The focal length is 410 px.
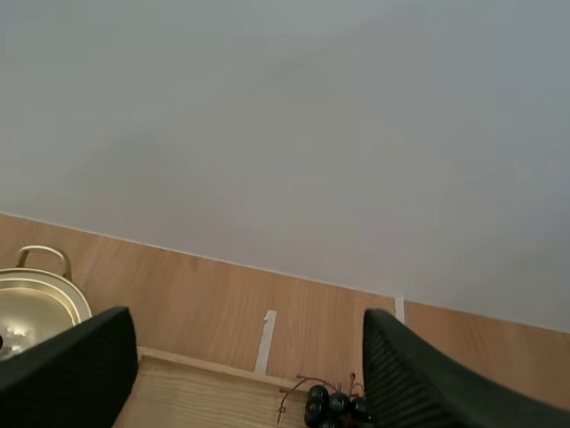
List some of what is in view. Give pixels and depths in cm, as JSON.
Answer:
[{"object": "thin reddish stem", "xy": [295, 388], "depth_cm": 41.4}]

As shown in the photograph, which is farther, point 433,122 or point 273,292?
point 273,292

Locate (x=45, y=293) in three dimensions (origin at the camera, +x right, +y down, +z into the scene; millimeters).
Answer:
(-235, 79, 405)

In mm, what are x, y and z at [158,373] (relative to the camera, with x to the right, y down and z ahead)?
(-131, 166, 427)

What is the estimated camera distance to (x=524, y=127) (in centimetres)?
35.2

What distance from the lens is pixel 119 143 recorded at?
43.9 cm

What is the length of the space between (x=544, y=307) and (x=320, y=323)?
29.0cm

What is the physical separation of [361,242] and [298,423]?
20.7 cm

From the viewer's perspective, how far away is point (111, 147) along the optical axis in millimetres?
446

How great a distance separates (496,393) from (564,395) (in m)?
0.540

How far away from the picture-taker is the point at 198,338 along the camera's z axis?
470mm

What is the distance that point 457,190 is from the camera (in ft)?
1.347

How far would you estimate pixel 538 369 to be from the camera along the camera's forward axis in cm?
49.8

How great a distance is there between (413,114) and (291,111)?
0.109 m

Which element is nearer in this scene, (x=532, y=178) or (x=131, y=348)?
(x=131, y=348)

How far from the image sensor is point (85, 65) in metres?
0.379

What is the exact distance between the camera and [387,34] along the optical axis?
317 mm

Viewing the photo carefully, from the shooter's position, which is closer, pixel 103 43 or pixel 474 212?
pixel 103 43
